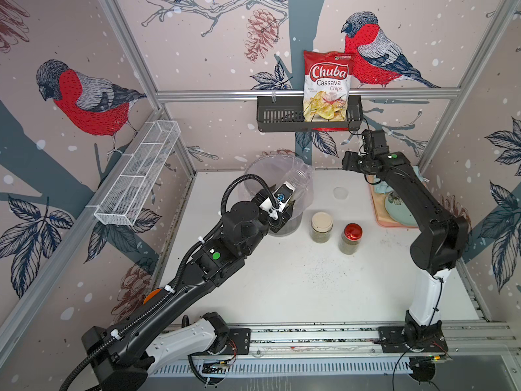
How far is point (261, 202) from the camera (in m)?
0.571
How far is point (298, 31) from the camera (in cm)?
83.1
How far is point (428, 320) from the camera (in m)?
0.627
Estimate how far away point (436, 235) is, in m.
0.506
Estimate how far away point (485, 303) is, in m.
0.867
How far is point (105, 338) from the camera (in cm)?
39.4
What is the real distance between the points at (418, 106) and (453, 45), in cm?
23.9
